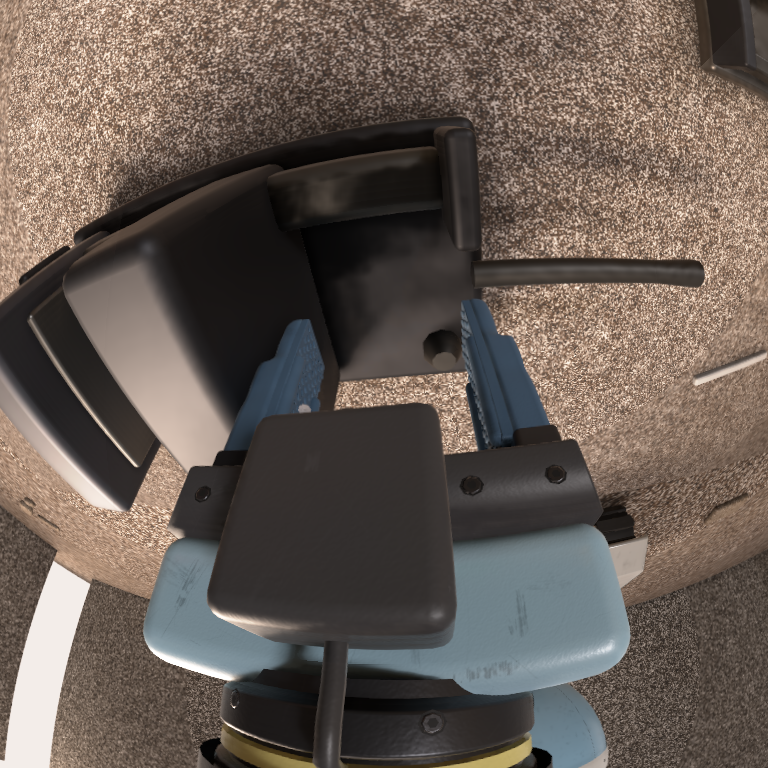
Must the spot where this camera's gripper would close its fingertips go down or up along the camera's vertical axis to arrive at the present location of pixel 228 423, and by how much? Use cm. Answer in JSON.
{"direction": "down", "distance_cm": 3.5}

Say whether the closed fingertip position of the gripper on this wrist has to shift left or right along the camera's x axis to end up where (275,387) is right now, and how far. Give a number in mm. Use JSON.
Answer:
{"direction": "left", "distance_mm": 39}

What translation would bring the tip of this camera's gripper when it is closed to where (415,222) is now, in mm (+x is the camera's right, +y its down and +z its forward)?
(16, -71, 33)

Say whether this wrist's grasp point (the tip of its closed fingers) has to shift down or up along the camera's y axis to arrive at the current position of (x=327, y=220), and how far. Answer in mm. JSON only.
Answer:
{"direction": "up", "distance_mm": 56}

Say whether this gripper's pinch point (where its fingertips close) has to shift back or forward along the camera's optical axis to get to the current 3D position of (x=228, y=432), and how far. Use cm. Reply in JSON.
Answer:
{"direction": "back", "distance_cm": 3.9}

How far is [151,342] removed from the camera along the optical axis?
92 millimetres

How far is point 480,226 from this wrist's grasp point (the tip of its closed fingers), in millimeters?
61

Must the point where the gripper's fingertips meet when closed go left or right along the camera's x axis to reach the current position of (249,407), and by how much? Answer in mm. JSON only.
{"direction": "left", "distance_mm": 46}

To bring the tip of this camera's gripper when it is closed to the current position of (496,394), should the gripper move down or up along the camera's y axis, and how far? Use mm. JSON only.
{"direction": "down", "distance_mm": 25}

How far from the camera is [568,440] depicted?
0.071 m

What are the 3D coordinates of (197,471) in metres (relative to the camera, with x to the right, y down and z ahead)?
(-0.047, 0.022, 0.080)

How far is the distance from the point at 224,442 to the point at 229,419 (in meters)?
0.013

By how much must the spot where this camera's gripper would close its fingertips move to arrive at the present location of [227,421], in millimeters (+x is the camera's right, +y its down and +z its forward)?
(-56, 35, -42)

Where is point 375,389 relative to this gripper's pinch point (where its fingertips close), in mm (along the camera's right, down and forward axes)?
(-10, 27, 190)

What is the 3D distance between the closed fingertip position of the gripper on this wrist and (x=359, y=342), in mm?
94

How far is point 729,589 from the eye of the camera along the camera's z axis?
1.246 m

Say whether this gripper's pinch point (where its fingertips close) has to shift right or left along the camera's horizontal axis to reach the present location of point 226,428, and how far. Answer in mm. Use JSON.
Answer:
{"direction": "left", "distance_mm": 57}

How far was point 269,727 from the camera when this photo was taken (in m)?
0.032
